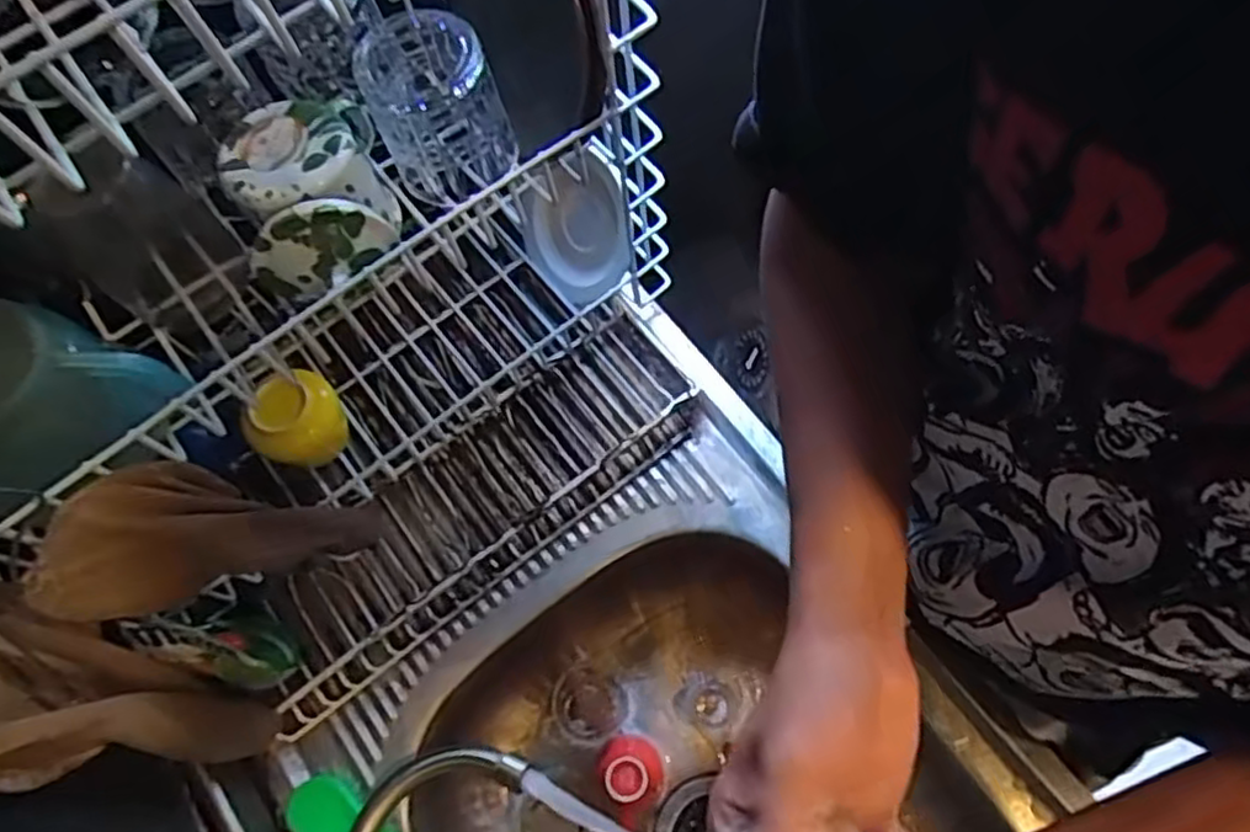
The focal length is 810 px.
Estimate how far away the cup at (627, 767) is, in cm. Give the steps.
Edges: (631, 733), (631, 808)
Actual size ≈ 6.4 cm
Apparent size = 808 - 733 = 75 px
Depth = focal length · actual size / apparent size = 810 · 6.4 / 75 = 69.1 cm
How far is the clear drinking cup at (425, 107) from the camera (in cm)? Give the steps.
Edges: (395, 14), (469, 199)
Actual size ≈ 12.6 cm
Apparent size = √((469 - 395)² + (199 - 14)²) = 199 px
Depth = focal length · actual size / apparent size = 810 · 12.6 / 199 = 51.3 cm
